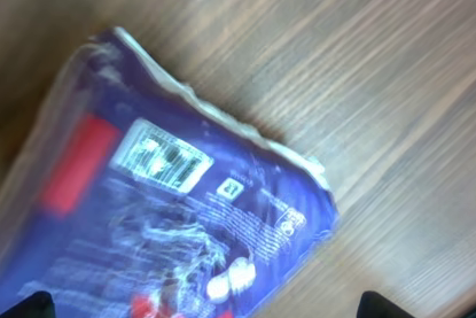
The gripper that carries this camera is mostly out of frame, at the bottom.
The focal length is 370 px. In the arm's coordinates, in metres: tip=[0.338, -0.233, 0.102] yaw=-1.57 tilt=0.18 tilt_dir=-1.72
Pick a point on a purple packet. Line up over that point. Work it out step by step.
Purple packet: at (163, 217)
Where the gripper would land: (172, 209)
Error right in the picture ≈ -0.003 m
Error up in the picture ≈ -0.003 m
Picture right, in the arm's axes = (cos(yaw), sin(yaw)) = (cos(-1.57), sin(-1.57)) = (0.001, -1.000)
Picture up, in the arm's axes = (-sin(yaw), cos(yaw)) = (1.000, 0.001)
Move = error right * picture right + error up * picture up = -0.003 * (0.001, -1.000) + (-0.003) * (1.000, 0.001) = (-0.003, 0.003) m
Target = tip + move = (0.338, -0.233) + (-0.003, 0.003) = (0.335, -0.230) m
Distance to move = sqrt((-0.003)^2 + 0.003^2) = 0.004 m
Lined up before moving (within 0.02 m)? 0.004 < 0.02, so yes
